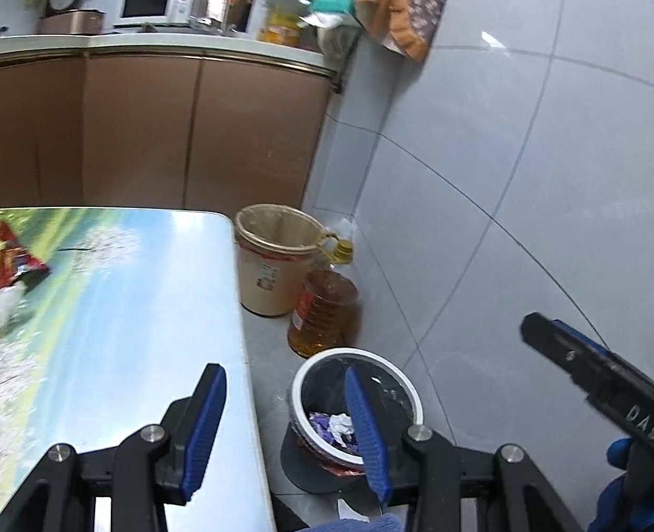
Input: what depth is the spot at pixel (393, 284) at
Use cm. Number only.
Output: 78.4
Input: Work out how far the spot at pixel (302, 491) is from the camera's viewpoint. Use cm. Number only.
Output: 58.3
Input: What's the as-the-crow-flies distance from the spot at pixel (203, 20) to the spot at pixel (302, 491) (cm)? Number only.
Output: 179.2
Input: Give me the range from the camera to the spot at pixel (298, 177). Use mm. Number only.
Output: 1192
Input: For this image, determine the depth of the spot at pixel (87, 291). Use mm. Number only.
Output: 297
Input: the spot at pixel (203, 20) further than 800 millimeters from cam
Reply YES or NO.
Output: YES
